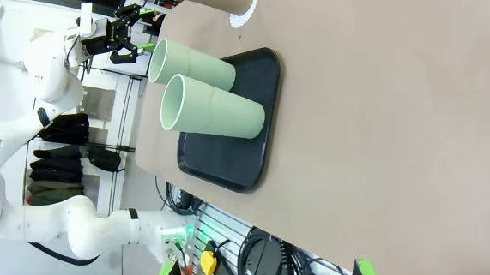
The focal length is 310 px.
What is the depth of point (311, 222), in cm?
43.1
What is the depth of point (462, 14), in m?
0.27
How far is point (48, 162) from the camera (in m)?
3.36
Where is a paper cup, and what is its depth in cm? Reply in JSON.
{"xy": [194, 107], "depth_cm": 43.1}
